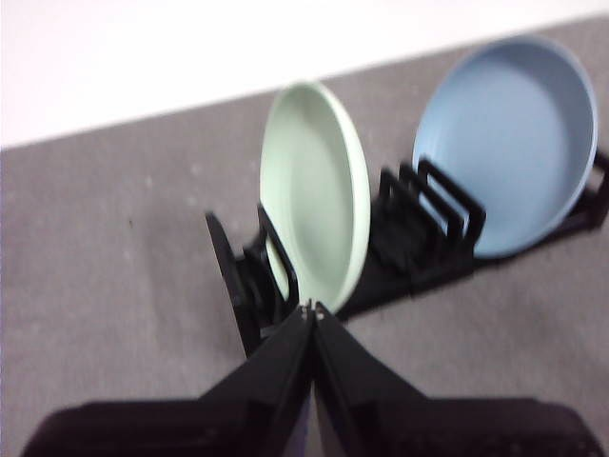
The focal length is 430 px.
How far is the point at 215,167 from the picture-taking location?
2.023 feet

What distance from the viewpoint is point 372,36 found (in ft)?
2.614

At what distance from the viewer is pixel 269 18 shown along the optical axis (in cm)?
71.4

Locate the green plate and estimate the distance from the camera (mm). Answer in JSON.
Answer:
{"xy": [316, 197], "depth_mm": 392}

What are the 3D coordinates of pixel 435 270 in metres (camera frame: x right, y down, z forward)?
(0.118, 0.040, 0.412)

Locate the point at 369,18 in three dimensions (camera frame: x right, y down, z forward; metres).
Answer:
(0.103, -0.376, 0.774)

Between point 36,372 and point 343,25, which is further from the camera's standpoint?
point 343,25

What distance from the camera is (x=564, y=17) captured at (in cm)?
92.1

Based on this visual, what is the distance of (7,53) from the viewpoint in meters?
0.619

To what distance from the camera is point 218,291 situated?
1.464 feet

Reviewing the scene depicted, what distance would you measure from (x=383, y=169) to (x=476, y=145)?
102 millimetres

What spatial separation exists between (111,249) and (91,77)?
13.05 inches

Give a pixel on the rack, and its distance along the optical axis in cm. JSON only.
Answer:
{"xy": [420, 244], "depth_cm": 43.2}

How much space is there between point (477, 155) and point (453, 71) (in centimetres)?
9.3

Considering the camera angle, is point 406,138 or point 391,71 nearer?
point 406,138

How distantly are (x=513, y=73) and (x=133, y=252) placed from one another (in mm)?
444

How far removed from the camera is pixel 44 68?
0.645m

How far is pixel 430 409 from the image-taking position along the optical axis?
0.055 m

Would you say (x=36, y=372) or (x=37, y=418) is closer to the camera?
(x=37, y=418)
